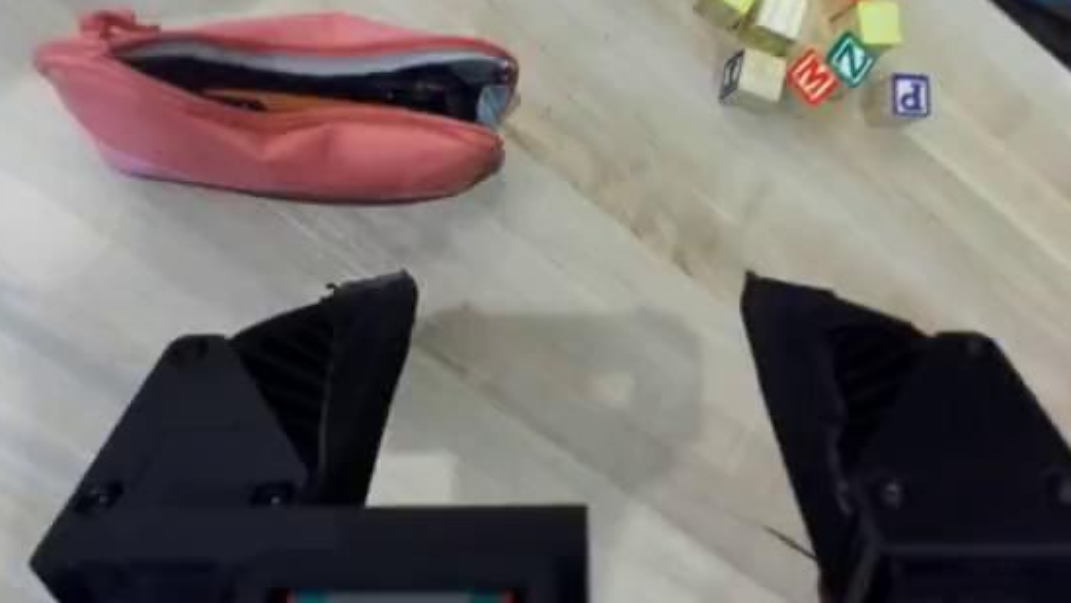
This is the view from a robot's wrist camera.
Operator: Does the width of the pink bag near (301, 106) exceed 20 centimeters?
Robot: no
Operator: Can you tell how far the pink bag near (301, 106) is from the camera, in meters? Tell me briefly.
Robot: The estimated depth of the pink bag near (301, 106) from the camera is 0.351 meters.
